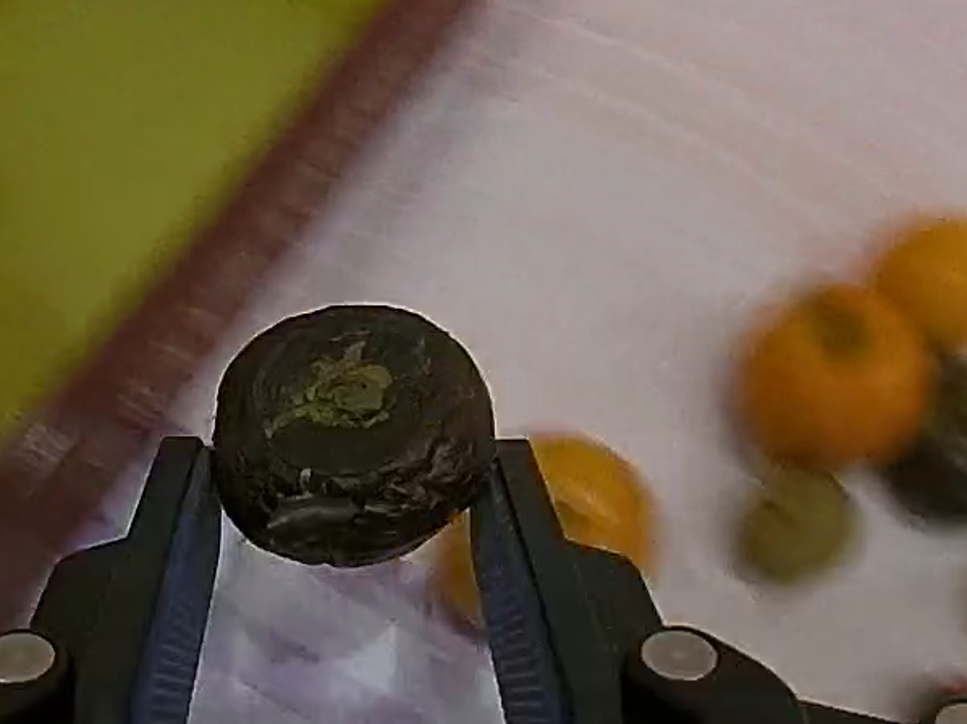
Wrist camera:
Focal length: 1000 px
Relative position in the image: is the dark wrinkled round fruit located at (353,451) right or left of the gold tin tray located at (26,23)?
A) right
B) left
A
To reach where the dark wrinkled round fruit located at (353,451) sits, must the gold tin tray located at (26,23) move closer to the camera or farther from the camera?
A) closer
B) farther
A
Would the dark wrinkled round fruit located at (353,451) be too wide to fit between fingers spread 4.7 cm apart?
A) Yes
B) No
B
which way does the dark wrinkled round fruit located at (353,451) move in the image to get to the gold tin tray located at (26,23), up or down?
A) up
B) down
A
